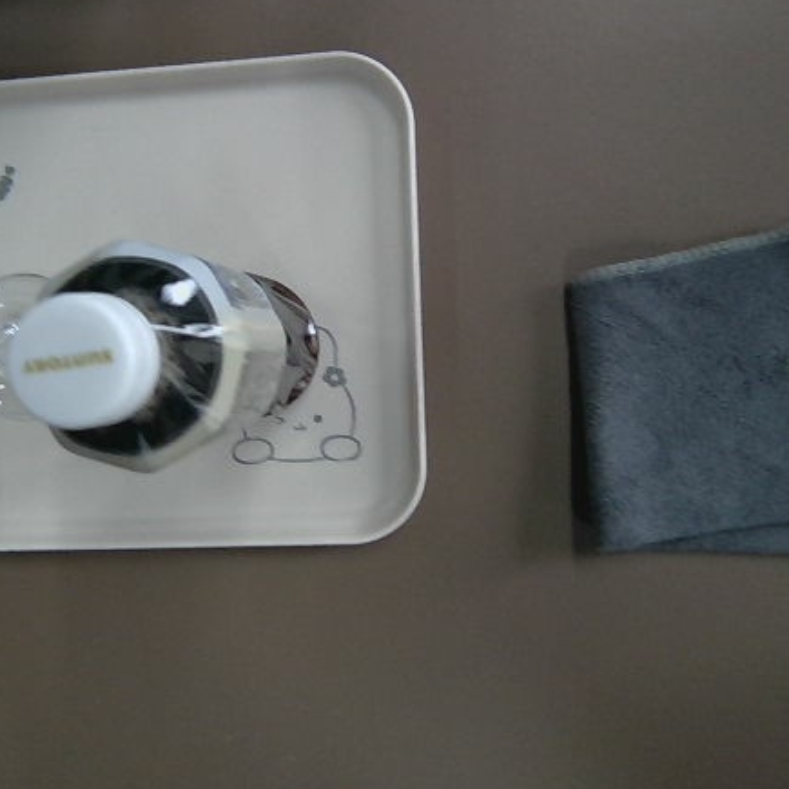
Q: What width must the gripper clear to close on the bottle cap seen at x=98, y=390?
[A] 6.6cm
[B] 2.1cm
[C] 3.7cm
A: [C] 3.7cm
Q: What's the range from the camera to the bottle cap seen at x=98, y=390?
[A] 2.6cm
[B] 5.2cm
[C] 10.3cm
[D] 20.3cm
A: [D] 20.3cm
